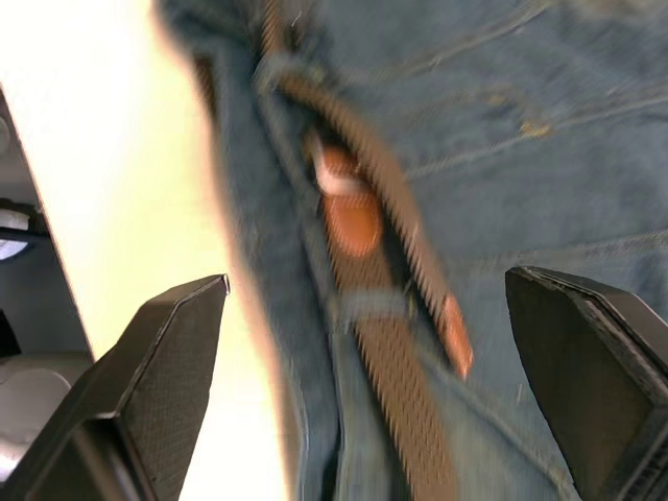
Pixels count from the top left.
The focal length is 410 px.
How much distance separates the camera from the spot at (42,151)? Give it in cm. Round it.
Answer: That's 22 centimeters.
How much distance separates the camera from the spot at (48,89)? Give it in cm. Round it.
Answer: That's 22 centimeters.
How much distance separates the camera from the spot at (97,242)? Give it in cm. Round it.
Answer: That's 21 centimeters.
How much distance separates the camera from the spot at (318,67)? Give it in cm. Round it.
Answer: That's 23 centimeters.
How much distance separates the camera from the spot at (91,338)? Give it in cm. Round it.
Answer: That's 20 centimeters.
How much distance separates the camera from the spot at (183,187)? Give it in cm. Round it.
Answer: That's 22 centimeters.
